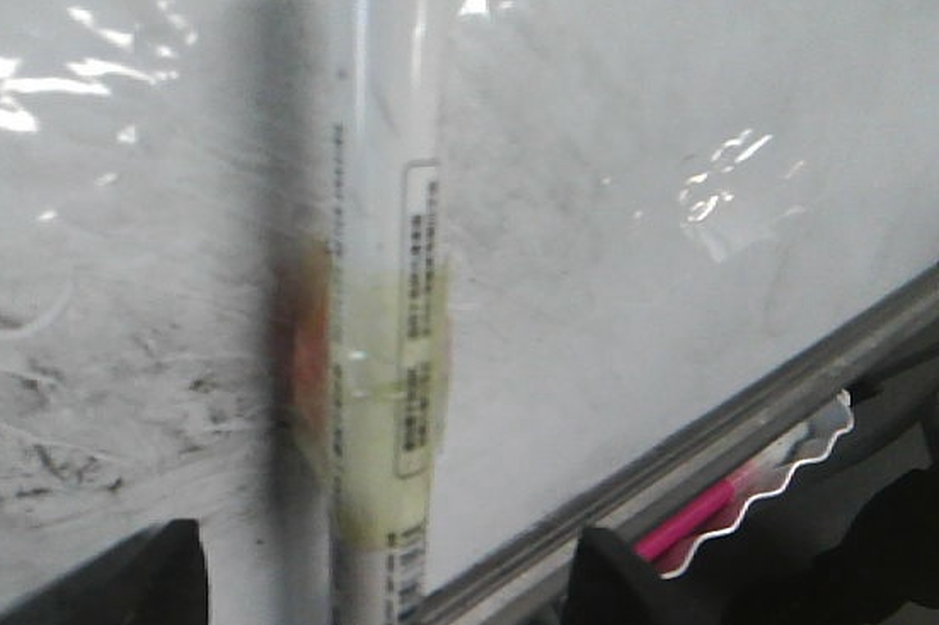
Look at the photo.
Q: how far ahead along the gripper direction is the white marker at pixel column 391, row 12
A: 1 cm or so.
